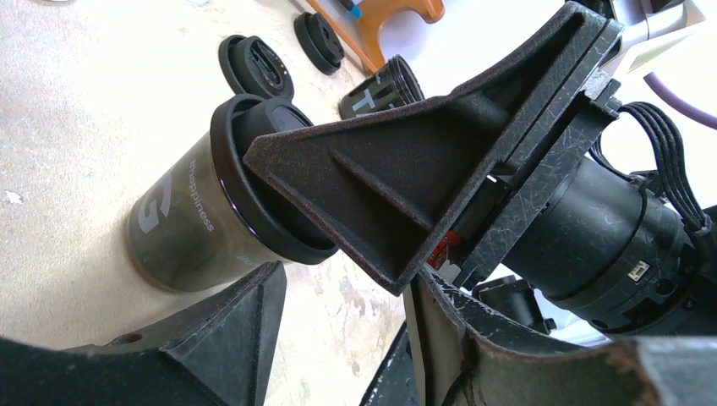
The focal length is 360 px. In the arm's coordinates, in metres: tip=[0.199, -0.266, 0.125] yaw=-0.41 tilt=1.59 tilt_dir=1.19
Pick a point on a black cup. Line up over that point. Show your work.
Black cup: pixel (212, 223)
Where the gripper would land: (344, 267)
Error right in the image ~ -0.038 m
Error up in the image ~ 0.020 m
Image right, in the arm's axes = (cos(yaw), sin(yaw)) = (cos(-0.41), sin(-0.41)) = (0.917, -0.399)
Image up, in the arm's axes = (-sin(yaw), cos(yaw)) = (0.399, 0.917)
Move = error right * image right + error up * image up = -0.038 * (0.917, -0.399) + 0.020 * (0.399, 0.917) = (-0.027, 0.034) m
Target = tip + move = (0.199, -0.266) + (-0.027, 0.034) = (0.172, -0.232) m
Distance to move = sqrt((-0.027)**2 + 0.034**2) = 0.043 m
Lined up to begin with (within 0.02 m)? 0.043 >= 0.02, so no
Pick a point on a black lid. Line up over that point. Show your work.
Black lid: pixel (254, 71)
Where the gripper would land: (344, 267)
Error right in the image ~ -0.030 m
Error up in the image ~ 0.237 m
Image right, in the arm's axes = (cos(yaw), sin(yaw)) = (cos(-0.41), sin(-0.41)) = (0.917, -0.399)
Image up, in the arm's axes = (-sin(yaw), cos(yaw)) = (0.399, 0.917)
Move = error right * image right + error up * image up = -0.030 * (0.917, -0.399) + 0.237 * (0.399, 0.917) = (0.067, 0.229) m
Target = tip + move = (0.199, -0.266) + (0.067, 0.229) = (0.266, -0.037) m
Distance to move = sqrt(0.067**2 + 0.229**2) = 0.239 m
Lined up to begin with (within 0.02 m)? 0.239 >= 0.02, so no
